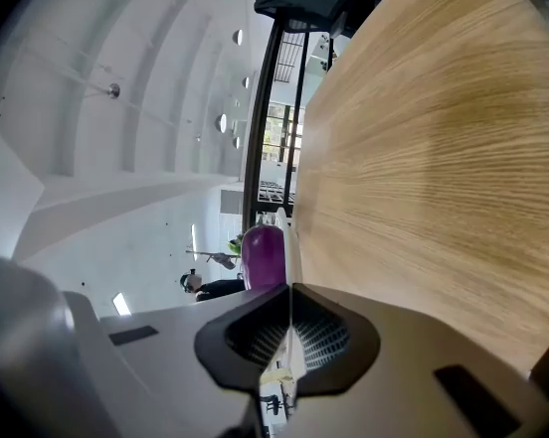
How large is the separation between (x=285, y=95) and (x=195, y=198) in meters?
6.090

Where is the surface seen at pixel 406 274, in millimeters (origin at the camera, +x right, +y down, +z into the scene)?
(145, 65, 127)

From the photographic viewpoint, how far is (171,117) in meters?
2.994

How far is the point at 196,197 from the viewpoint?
460.0cm

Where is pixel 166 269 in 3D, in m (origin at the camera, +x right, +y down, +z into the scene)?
(-3.232, 1.524, 3.957)

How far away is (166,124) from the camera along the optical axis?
2919 mm

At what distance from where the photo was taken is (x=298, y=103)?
0.688 metres

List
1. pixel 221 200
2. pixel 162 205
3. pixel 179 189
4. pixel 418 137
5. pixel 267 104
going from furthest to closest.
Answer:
1. pixel 221 200
2. pixel 162 205
3. pixel 179 189
4. pixel 267 104
5. pixel 418 137

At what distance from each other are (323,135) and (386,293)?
0.415 m

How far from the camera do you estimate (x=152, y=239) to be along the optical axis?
3.292 meters

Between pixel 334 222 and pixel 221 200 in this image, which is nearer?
pixel 334 222

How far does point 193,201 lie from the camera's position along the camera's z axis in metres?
4.748

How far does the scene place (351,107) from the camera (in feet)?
0.783

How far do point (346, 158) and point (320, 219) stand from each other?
0.173 metres

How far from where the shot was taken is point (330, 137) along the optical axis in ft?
1.115

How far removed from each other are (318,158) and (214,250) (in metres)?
5.761

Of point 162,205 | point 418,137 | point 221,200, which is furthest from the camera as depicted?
point 221,200

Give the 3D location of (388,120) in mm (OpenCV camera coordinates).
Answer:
(157, -138, 151)

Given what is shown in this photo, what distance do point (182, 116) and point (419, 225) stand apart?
16.731ft

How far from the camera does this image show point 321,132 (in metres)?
0.400

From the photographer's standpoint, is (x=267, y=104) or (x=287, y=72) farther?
(x=287, y=72)

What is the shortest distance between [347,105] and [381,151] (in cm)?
17.2

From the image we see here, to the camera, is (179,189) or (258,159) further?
(179,189)
